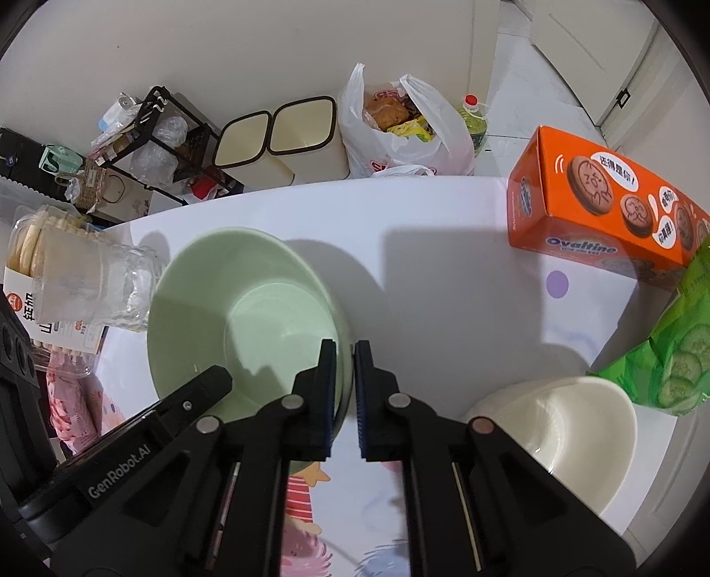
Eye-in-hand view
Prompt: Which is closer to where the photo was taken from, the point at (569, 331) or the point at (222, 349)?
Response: Going with the point at (569, 331).

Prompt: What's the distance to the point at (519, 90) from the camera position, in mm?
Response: Its depth is about 803 millimetres.

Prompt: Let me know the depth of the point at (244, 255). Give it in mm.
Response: Around 134 millimetres.

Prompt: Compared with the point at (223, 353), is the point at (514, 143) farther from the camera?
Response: yes

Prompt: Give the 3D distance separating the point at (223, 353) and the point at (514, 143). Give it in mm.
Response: I get 1111 millimetres.

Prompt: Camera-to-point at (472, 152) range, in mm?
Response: 625 millimetres.

